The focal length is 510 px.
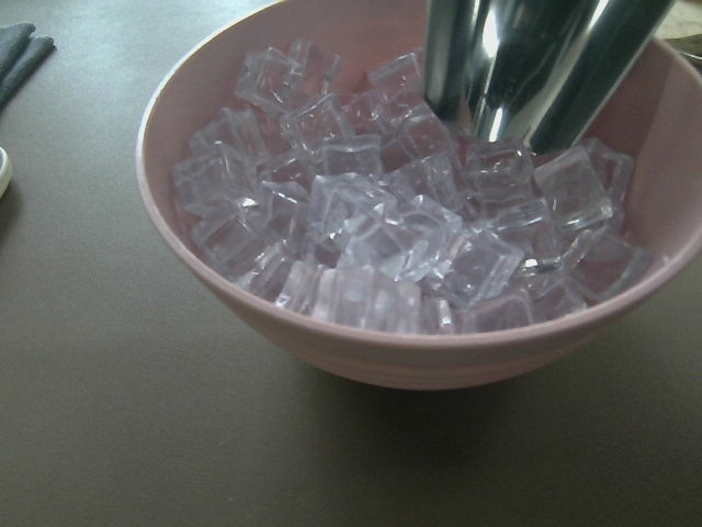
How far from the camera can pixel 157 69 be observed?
15.16 inches

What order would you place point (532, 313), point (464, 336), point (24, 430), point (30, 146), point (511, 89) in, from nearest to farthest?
point (464, 336) < point (532, 313) < point (511, 89) < point (24, 430) < point (30, 146)

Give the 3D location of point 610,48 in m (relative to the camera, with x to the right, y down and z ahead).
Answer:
(0.089, -0.075, 0.176)

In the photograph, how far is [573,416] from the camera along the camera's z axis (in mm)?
208

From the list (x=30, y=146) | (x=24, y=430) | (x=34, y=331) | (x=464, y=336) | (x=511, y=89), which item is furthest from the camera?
(x=30, y=146)

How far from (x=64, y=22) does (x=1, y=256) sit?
0.27 m

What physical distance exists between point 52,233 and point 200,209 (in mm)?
155

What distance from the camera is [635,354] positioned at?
22.3cm

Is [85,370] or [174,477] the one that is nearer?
[174,477]

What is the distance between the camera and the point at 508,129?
8.39 inches

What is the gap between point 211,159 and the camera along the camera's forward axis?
196 millimetres

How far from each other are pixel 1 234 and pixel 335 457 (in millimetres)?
230

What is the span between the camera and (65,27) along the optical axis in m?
0.43

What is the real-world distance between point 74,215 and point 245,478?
18.9 centimetres

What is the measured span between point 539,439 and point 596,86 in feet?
0.45

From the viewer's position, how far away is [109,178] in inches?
12.33

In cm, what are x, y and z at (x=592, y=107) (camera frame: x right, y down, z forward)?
(9.2, -6.1, 19.4)

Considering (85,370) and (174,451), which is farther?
(85,370)

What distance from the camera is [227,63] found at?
220 mm

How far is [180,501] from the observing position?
0.20 meters

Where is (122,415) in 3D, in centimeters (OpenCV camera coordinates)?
(-9.9, 6.4, 21.9)

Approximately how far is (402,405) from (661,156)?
0.14 m
